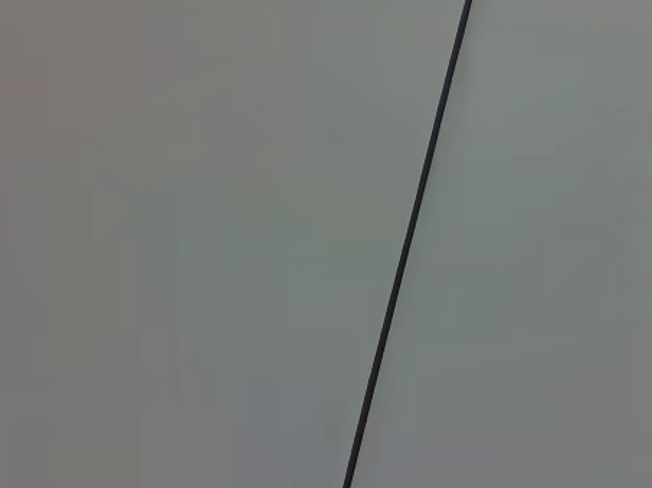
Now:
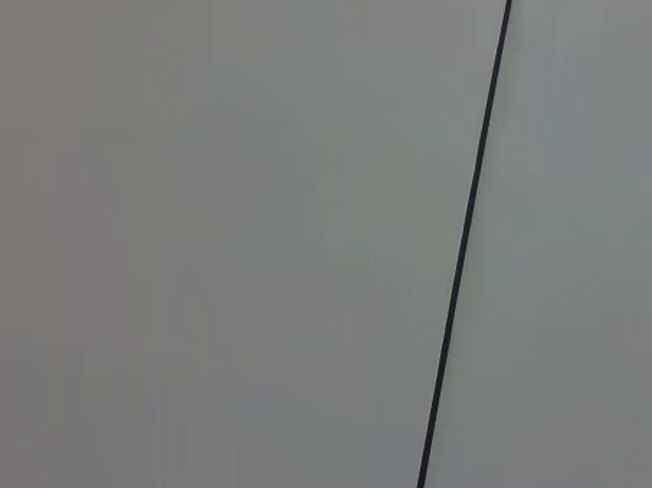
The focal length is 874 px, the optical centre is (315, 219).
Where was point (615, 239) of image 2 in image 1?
[602, 74]
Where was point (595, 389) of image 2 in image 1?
[568, 221]
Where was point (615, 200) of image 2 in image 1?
[606, 34]
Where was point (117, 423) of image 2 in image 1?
[88, 240]
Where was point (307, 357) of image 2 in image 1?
[281, 183]
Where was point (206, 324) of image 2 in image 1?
[180, 147]
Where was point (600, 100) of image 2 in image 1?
out of view
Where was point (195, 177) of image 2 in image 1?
out of view
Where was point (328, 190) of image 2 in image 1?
[310, 15]
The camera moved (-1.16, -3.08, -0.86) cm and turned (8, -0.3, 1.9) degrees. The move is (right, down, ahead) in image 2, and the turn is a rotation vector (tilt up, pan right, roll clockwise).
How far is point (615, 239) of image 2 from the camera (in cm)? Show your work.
Same point in image 1: (602, 74)
Lens distortion: small
Without the rotation = (602, 74) rotated by (-8, 0.3, -1.9) degrees = (600, 188)
Parallax in y = 188 - 239 = -51 px
Pixels from centre = 188 - 219 = -31 px
Depth = (focal length × move down - pixels from centre × move ahead) / parallax = (874 × (-3.08) - (-31) × (-0.86)) / (-51) = (-2691.92 - 26.66) / (-51) = -2718.58 / (-51) = 53.3 cm
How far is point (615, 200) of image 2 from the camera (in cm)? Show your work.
Same point in image 1: (606, 34)
Lens distortion: small
Without the rotation = (606, 34) rotated by (-8, 0.3, -1.9) degrees = (601, 149)
Parallax in y = 149 - 200 = -51 px
Pixels from centre = 149 - 219 = -70 px
Depth = (focal length × move down - pixels from centre × move ahead) / parallax = (874 × (-3.08) - (-70) × (-0.86)) / (-51) = (-2691.92 - 60.2) / (-51) = -2752.12 / (-51) = 54.0 cm
